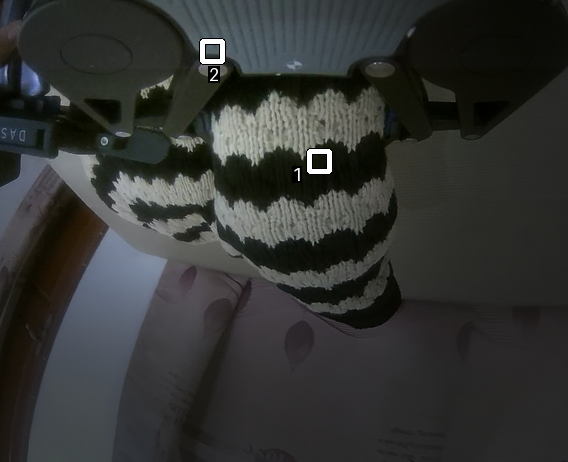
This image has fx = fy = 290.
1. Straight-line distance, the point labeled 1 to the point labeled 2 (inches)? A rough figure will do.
2 in
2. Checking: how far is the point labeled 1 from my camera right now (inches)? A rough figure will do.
4 in
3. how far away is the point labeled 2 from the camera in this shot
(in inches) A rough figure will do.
2 in
